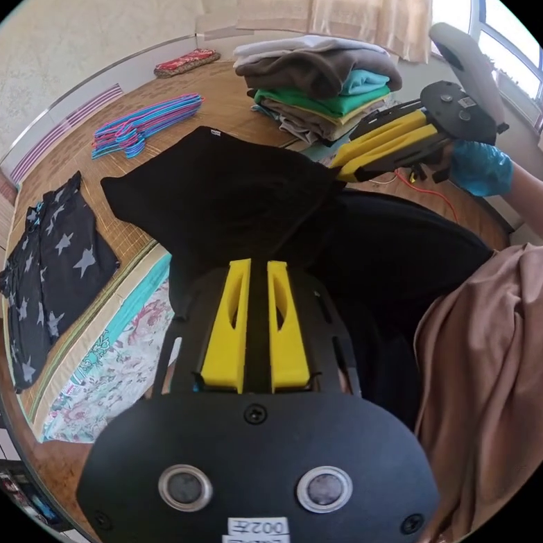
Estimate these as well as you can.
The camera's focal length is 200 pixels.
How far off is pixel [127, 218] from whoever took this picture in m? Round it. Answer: I'd say 0.27 metres.
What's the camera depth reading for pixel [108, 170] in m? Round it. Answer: Estimated at 0.38 metres.
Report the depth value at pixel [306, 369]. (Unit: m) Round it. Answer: Close to 0.07 metres.
